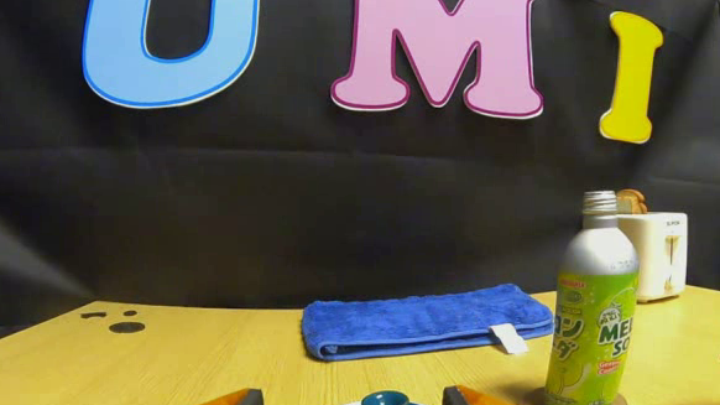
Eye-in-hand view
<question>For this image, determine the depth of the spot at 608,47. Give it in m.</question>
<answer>0.648 m</answer>
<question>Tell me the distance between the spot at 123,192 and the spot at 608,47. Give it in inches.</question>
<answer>37.6 in</answer>
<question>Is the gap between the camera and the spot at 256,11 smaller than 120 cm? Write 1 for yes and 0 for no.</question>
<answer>1</answer>
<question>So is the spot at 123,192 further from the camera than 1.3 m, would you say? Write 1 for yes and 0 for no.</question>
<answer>0</answer>
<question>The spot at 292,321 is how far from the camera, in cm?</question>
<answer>57.1 cm</answer>
